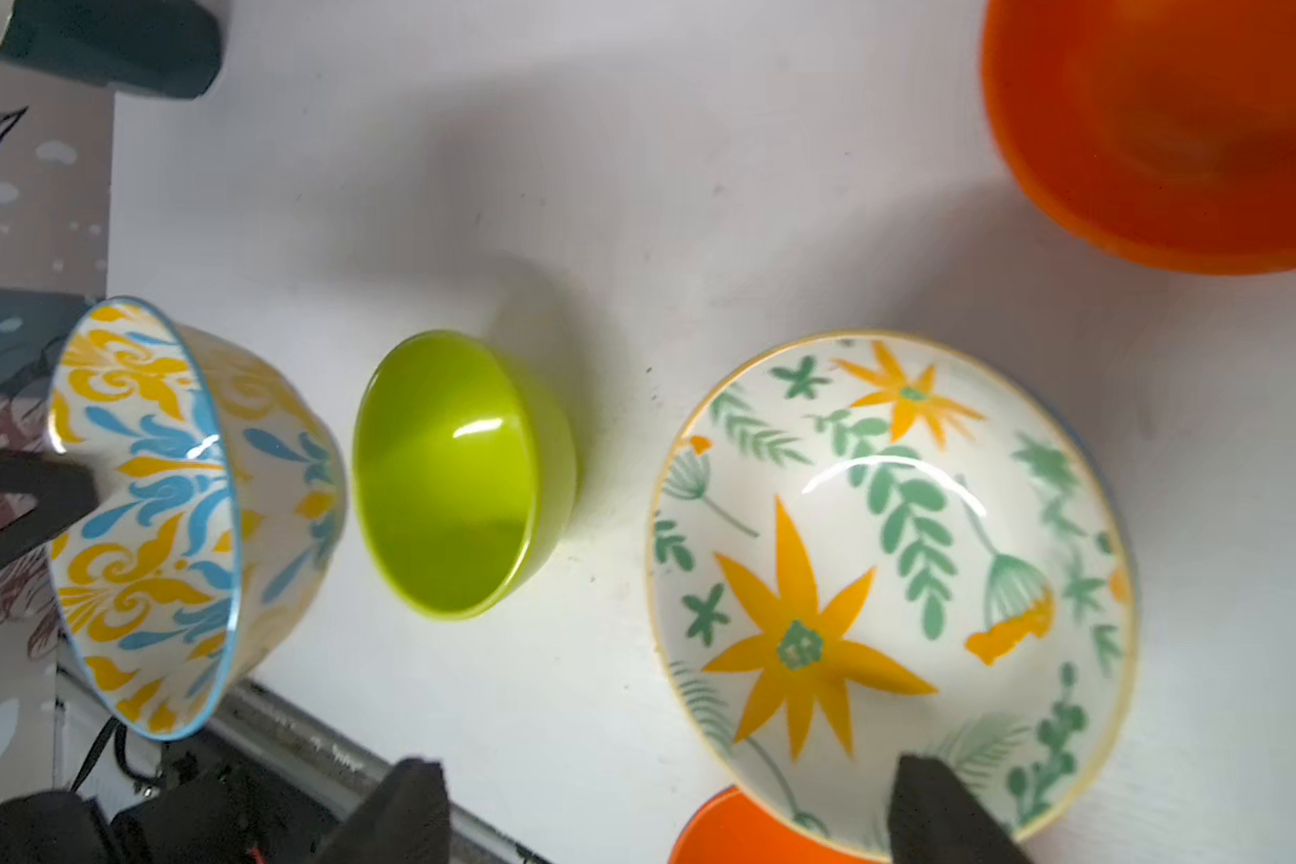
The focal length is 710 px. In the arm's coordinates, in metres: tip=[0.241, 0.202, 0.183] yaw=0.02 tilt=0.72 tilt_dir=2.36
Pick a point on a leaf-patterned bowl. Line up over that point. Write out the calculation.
Leaf-patterned bowl: pixel (891, 573)
Where the gripper would land: (907, 589)
Error right in the image ≈ -0.004 m
Error up in the image ≈ 0.004 m
Image right, in the arm's axes = (cos(yaw), sin(yaw)) = (cos(0.02), sin(0.02)) = (1.000, 0.020)
Image up, in the arm's axes = (-sin(yaw), cos(yaw)) = (-0.020, 1.000)
Move = error right · image right + error up · image up = -0.004 · (1.000, 0.020) + 0.004 · (-0.020, 1.000) = (-0.004, 0.004) m
Goal = tip + move = (0.241, 0.202) + (-0.004, 0.004) = (0.237, 0.206) m
Length of the move = √((-0.004)² + 0.004²) = 0.006 m
Lined up to begin with (within 0.02 m)? 0.006 < 0.02, so yes
